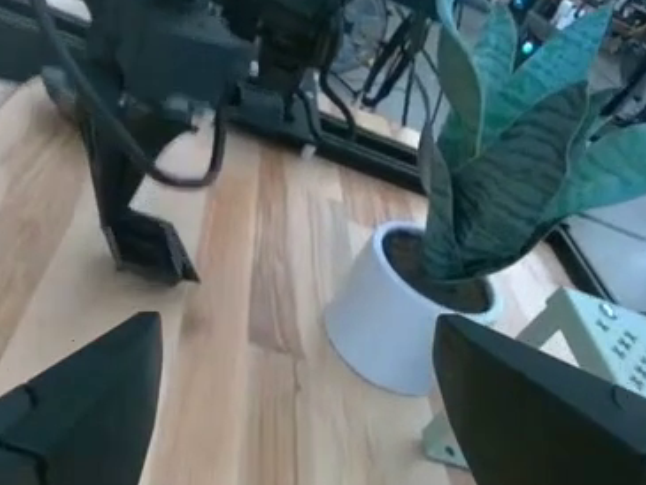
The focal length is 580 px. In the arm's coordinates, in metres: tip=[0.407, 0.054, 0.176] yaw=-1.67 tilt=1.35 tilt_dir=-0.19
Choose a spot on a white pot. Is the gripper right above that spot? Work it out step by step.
White pot: pixel (407, 310)
Going straight down, the gripper lands: below the image
Offset right in the image ≈ 0.135 m
Offset up in the image ≈ 0.181 m
Image right, in the arm's axes = (cos(yaw), sin(yaw)) = (cos(-1.67), sin(-1.67)) = (-0.099, -0.995)
Image up, in the arm's axes = (-sin(yaw), cos(yaw)) = (0.995, -0.099)
Move = offset right * image right + offset up * image up = 0.135 * (-0.099, -0.995) + 0.181 * (0.995, -0.099) = (0.167, -0.152) m
New position = tip + move = (0.407, 0.054) + (0.167, -0.152) = (0.574, -0.098) m
Distance to move = sqrt(0.167^2 + (-0.152)^2) = 0.226 m
Lined up (within 0.02 m)? 0.226 >= 0.02, so no
